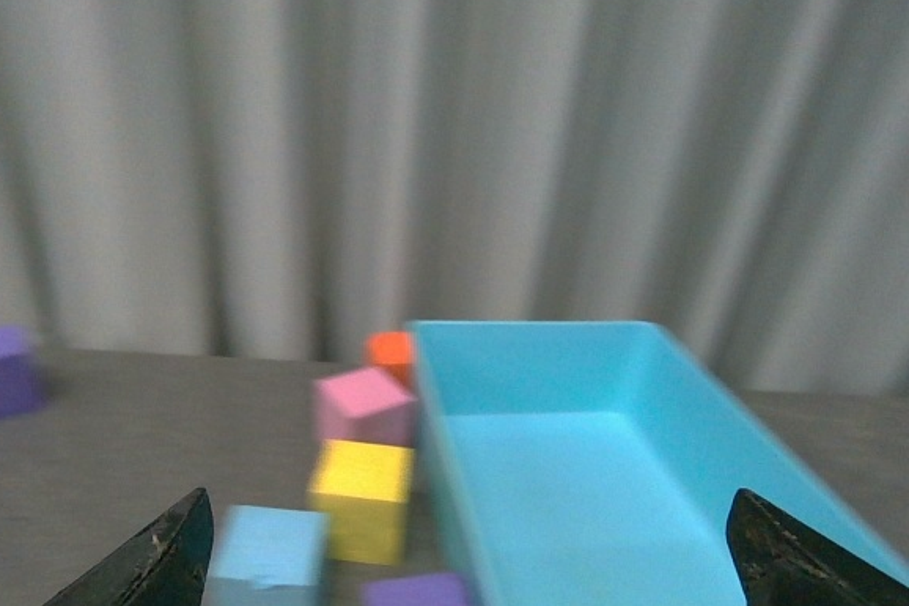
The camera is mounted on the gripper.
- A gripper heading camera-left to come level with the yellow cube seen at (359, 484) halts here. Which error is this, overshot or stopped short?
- Stopped short
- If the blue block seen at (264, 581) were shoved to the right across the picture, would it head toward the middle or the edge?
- The middle
